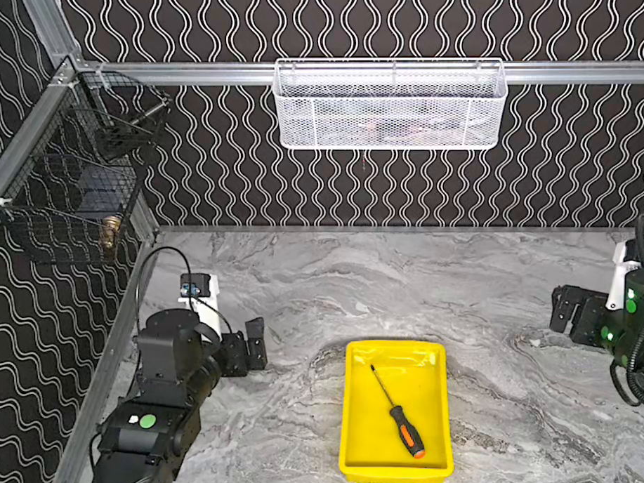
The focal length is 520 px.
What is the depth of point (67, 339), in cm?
94.7
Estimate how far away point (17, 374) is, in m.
0.812
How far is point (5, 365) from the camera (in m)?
0.786
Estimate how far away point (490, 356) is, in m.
1.021
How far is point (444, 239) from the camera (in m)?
1.223
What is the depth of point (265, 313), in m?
1.083
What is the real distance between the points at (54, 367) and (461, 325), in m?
0.754
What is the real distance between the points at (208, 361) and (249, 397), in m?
0.338
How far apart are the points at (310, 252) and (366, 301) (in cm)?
18.9
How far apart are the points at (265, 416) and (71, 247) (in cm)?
47.3
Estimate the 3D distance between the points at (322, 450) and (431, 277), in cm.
44.4
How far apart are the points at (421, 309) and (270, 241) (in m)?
0.386
